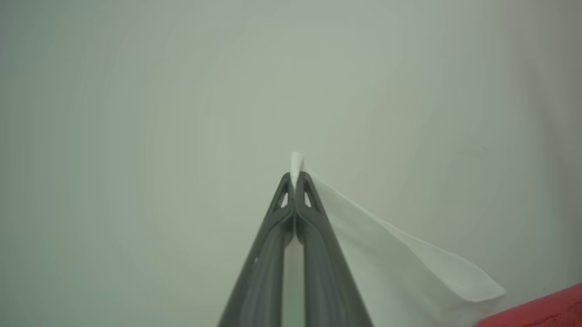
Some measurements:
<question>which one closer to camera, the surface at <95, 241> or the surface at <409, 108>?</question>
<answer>The surface at <95, 241> sits closer.</answer>
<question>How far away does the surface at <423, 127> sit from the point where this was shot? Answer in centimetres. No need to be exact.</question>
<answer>Close to 39 cm.</answer>
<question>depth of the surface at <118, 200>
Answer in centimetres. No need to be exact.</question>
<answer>Close to 30 cm.</answer>
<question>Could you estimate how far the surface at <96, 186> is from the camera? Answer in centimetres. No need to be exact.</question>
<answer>Around 30 cm.</answer>
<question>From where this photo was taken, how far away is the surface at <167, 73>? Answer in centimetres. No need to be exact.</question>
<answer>The camera is 33 cm from the surface at <167, 73>.</answer>
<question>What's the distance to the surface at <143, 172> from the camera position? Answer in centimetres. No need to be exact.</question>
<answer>31 cm.</answer>
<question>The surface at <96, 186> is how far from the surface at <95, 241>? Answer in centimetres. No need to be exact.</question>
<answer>That's roughly 8 cm.</answer>
